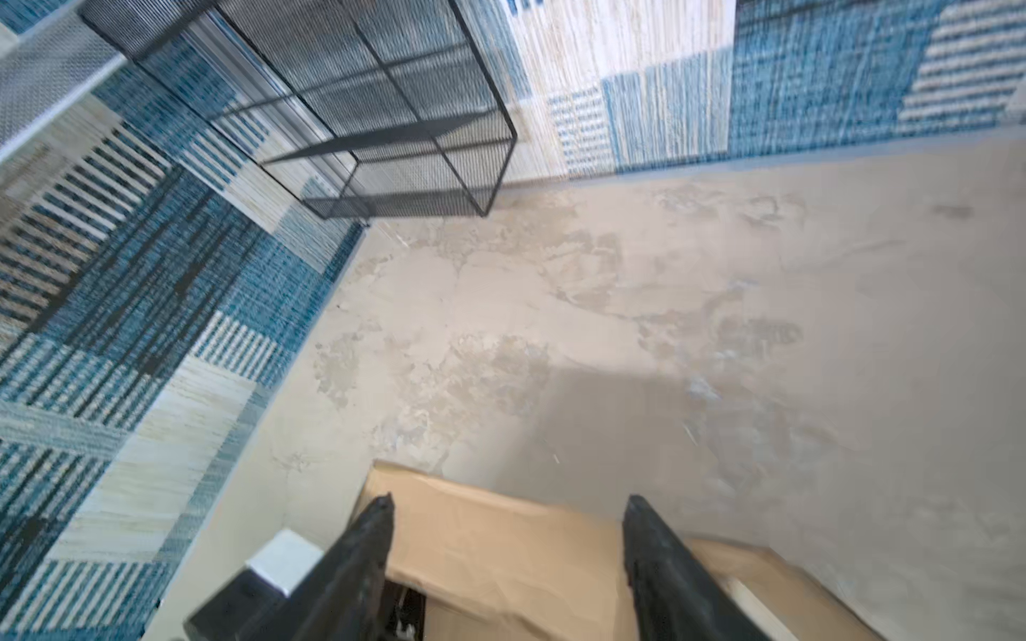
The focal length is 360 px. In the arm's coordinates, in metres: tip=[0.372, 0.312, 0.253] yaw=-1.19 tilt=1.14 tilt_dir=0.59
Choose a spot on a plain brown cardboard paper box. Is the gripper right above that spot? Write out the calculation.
Plain brown cardboard paper box: pixel (514, 566)
Spot straight below the gripper: (586, 550)
Gap right in the picture ≈ -0.034 m
Gap up in the picture ≈ -0.005 m
Picture right, in the arm's axes = (cos(yaw), sin(yaw)) = (cos(-1.19), sin(-1.19)) = (0.372, -0.928)
Picture up, in the arm's axes = (-sin(yaw), cos(yaw)) = (0.928, 0.372)
Move = gap right * picture right + gap up * picture up = -0.034 * (0.372, -0.928) + (-0.005) * (0.928, 0.372) = (-0.017, 0.030) m
Goal = tip + move = (0.372, 0.312) + (-0.017, 0.030) = (0.355, 0.342) m
Distance to move = sqrt((-0.017)^2 + 0.030^2) = 0.034 m
Lined up (within 0.02 m)? 0.034 >= 0.02, so no
